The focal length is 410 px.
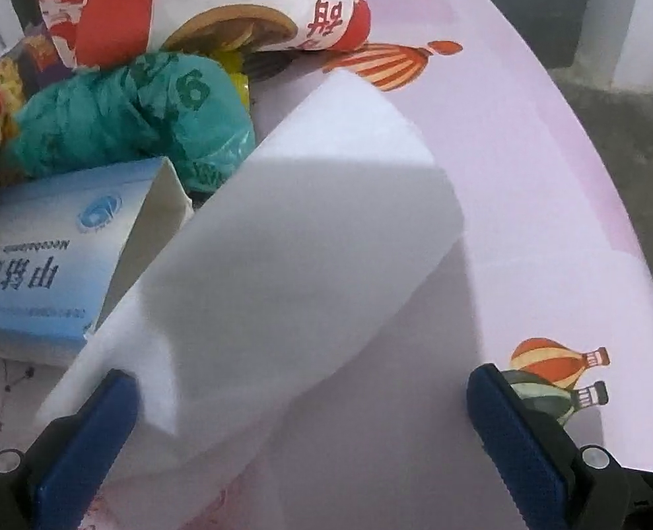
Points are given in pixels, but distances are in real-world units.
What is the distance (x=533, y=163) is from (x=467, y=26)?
0.518 ft

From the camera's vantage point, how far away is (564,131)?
0.660 ft

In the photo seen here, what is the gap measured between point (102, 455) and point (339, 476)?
71 mm

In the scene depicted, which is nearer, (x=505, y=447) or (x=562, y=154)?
(x=505, y=447)

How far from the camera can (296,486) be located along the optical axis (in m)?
0.11

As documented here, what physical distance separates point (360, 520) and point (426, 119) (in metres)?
0.19

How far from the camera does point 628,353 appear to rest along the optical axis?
0.420 feet

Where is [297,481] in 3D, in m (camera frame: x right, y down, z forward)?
(-0.009, 0.068, 0.115)

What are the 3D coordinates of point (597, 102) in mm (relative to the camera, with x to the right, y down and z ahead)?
(813, -483, 942)

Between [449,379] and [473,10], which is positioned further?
[473,10]

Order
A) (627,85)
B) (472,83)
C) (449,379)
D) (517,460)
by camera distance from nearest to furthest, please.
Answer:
(517,460) → (449,379) → (472,83) → (627,85)

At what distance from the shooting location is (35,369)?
0.14 m

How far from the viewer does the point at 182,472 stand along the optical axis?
11.4 cm

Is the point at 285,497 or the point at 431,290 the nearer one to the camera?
the point at 285,497

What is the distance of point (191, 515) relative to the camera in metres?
0.11

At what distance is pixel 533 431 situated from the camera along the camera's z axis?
0.08m

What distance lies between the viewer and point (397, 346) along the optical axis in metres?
0.14

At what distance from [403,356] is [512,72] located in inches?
8.29

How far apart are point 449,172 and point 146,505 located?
0.19 metres

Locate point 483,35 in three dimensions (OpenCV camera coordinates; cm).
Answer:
(12.2, -17.6, 25.9)

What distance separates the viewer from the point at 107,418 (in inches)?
3.38

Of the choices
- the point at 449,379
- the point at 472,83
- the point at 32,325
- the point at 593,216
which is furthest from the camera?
the point at 472,83

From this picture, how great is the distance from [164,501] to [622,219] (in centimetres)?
23.6
